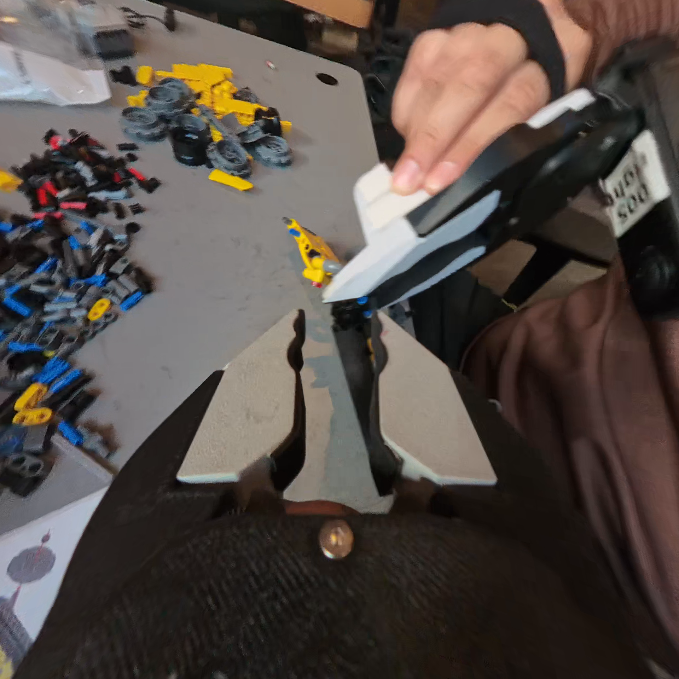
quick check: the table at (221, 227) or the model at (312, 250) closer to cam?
the model
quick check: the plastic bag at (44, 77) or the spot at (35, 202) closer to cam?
the spot at (35, 202)
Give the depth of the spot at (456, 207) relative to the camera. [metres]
0.125 metres
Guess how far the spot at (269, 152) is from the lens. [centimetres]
30.3 centimetres
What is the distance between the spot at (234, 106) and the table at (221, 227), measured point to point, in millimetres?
177 millimetres
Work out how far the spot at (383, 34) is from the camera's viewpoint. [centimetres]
82.1 centimetres
